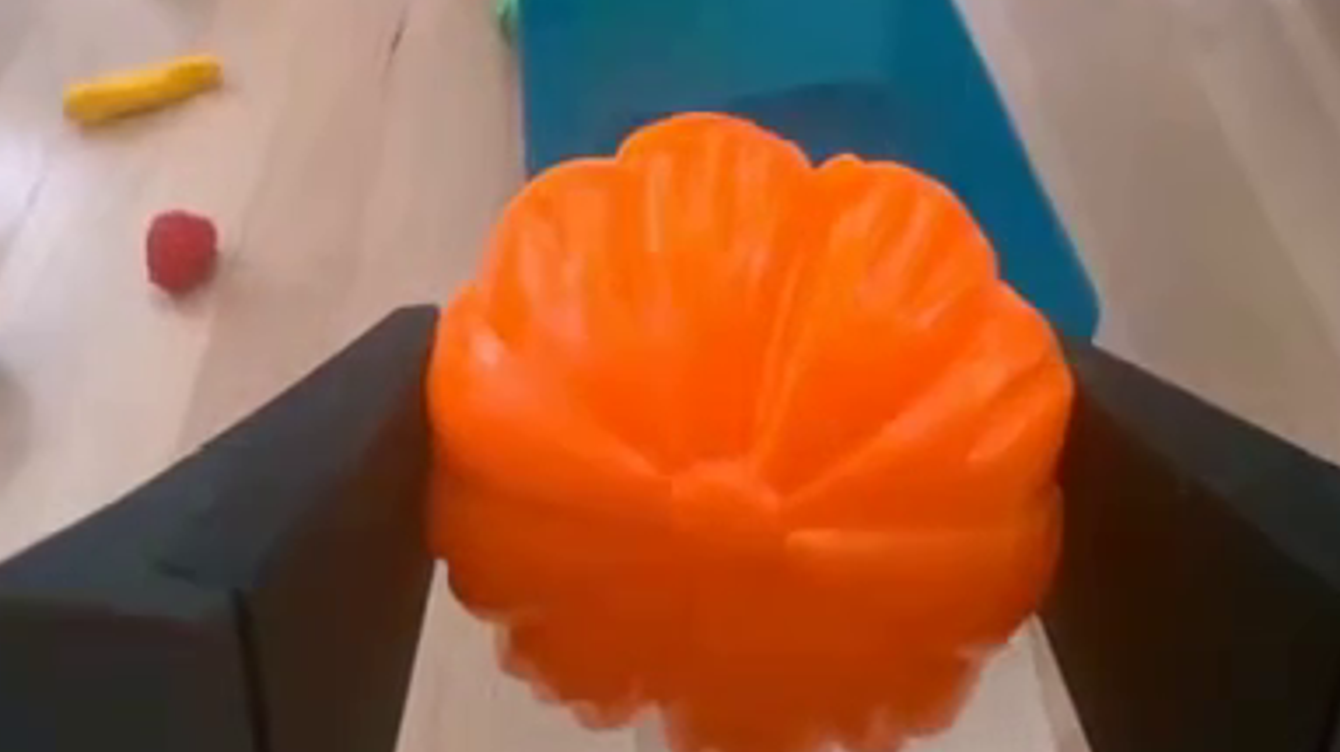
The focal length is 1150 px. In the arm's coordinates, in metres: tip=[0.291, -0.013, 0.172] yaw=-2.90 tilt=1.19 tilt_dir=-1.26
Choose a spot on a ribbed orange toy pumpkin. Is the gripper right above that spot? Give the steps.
Ribbed orange toy pumpkin: at (746, 431)
Going straight down, the gripper lands at: (719, 402)
Error right in the picture ≈ 0.003 m
Error up in the picture ≈ -0.018 m
Picture right, in the arm's axes = (cos(yaw), sin(yaw)) = (cos(-2.90), sin(-2.90)) = (-0.971, -0.239)
Picture up, in the arm's axes = (-sin(yaw), cos(yaw)) = (0.239, -0.971)
Move = error right × picture right + error up × picture up = 0.003 × (-0.971, -0.239) + (-0.018) × (0.239, -0.971) = (-0.007, 0.017) m
New position = tip + move = (0.291, -0.013) + (-0.007, 0.017) = (0.284, 0.004) m
Distance to move = √((-0.007)² + 0.017²) = 0.018 m
Lined up (within 0.02 m)? 0.018 < 0.02, so yes
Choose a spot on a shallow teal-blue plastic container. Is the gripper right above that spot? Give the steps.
Shallow teal-blue plastic container: at (764, 50)
Going straight down, the gripper lands at: (719, 402)
Error right in the picture ≈ 0.018 m
Error up in the picture ≈ 0.262 m
Picture right, in the arm's axes = (cos(yaw), sin(yaw)) = (cos(-2.90), sin(-2.90)) = (-0.971, -0.239)
Picture up, in the arm's axes = (-sin(yaw), cos(yaw)) = (0.239, -0.971)
Move = error right × picture right + error up × picture up = 0.018 × (-0.971, -0.239) + 0.262 × (0.239, -0.971) = (0.045, -0.259) m
New position = tip + move = (0.291, -0.013) + (0.045, -0.259) = (0.336, -0.272) m
Distance to move = √(0.045² + (-0.259)²) = 0.263 m
Lined up (within 0.02 m)? 0.263 ≥ 0.02, so no
